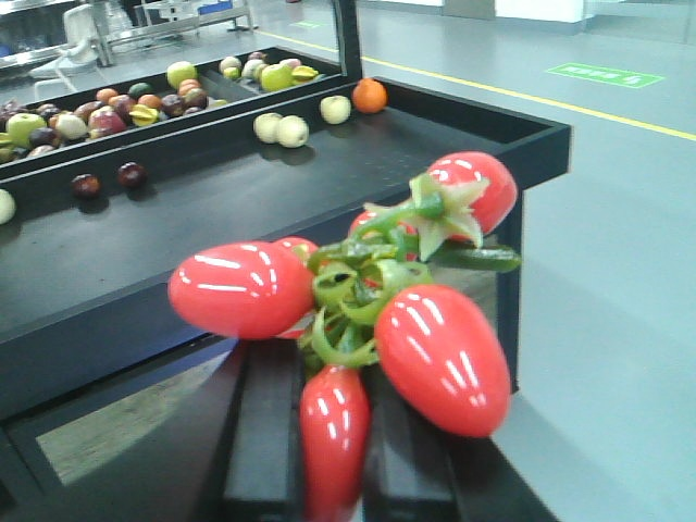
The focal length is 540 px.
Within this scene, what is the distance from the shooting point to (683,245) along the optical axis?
6.293 feet

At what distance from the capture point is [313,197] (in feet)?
3.63

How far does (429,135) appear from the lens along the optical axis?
1.32 metres

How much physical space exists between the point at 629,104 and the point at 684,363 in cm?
212.9

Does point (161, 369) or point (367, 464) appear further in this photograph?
point (161, 369)

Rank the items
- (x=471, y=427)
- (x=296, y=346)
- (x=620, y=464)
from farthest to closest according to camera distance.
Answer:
(x=620, y=464) → (x=296, y=346) → (x=471, y=427)

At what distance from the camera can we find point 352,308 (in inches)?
4.22

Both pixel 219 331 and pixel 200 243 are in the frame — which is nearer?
pixel 219 331

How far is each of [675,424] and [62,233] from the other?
4.848 ft

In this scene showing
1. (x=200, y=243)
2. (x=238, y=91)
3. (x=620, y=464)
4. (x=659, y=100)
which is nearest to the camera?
(x=200, y=243)

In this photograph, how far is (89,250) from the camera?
3.441 feet

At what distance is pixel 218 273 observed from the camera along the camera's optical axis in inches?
4.44

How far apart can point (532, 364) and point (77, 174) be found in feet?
4.33

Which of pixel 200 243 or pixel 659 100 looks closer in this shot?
pixel 200 243

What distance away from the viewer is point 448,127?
1.35 metres

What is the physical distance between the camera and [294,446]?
8.7cm

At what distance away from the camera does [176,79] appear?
6.740 ft

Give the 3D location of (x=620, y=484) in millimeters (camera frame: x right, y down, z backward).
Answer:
(630, 549, -1194)

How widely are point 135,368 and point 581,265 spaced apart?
5.138 feet

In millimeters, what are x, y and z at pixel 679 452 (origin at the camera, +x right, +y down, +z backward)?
(787, 496, -1234)

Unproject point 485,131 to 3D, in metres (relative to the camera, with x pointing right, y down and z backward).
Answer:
(0.346, -0.245, -1.244)

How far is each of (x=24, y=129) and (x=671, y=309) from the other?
203.4 cm

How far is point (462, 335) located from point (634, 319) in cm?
179.0
